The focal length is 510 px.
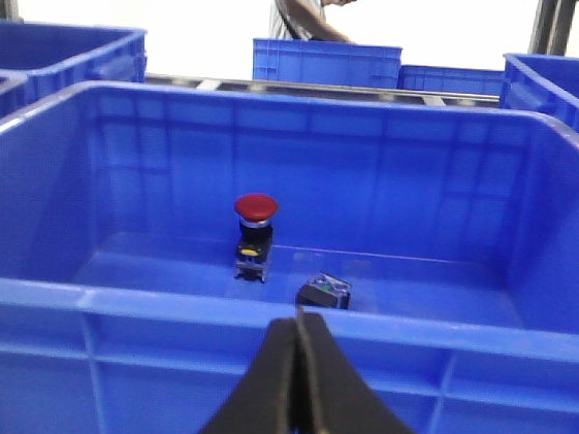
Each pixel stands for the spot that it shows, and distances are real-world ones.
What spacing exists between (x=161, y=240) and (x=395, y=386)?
37.5 cm

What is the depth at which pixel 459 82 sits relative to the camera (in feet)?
5.838

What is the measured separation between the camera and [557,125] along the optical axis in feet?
1.388

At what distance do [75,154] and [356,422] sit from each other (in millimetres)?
432

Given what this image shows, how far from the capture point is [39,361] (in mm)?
208

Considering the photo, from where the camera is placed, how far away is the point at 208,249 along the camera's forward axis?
518mm

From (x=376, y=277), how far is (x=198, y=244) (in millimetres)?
183

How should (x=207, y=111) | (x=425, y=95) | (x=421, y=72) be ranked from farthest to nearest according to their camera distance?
(x=421, y=72)
(x=425, y=95)
(x=207, y=111)

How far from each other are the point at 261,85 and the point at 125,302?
1018mm

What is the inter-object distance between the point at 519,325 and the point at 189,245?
317 millimetres

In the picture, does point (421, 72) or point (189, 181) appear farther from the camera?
point (421, 72)

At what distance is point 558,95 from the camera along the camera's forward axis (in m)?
0.541

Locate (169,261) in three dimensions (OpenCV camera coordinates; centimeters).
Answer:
(-11.7, 4.3, 49.6)

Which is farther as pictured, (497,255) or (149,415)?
(497,255)

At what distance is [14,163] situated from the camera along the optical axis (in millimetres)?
363

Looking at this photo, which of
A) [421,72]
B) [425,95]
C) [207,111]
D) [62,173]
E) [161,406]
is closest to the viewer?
[161,406]

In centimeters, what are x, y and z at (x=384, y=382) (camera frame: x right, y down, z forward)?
(3.7, 6.4, 19.7)

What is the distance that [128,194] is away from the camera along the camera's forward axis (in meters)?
0.514

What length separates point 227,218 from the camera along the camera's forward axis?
20.36 inches

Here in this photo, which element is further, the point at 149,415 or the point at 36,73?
the point at 36,73

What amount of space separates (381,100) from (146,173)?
75.3 centimetres

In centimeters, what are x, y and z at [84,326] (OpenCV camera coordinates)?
(-7.8, 4.2, 19.4)

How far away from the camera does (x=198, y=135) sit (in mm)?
478
